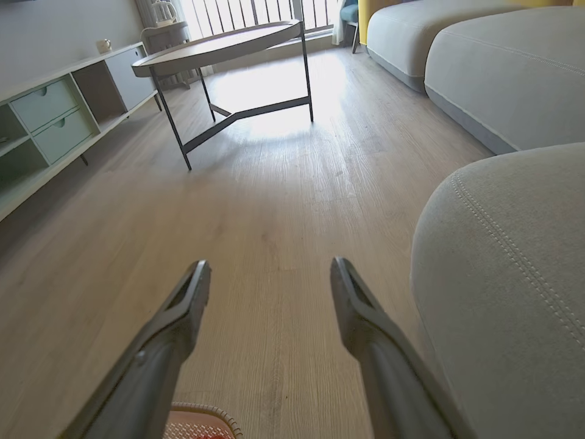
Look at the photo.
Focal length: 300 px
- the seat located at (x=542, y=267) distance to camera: 27.8cm.
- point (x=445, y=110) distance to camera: 127.3cm.
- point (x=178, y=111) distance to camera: 224.8cm.
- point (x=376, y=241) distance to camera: 82.2cm.
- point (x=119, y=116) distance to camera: 182.6cm.
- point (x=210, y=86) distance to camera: 268.5cm.
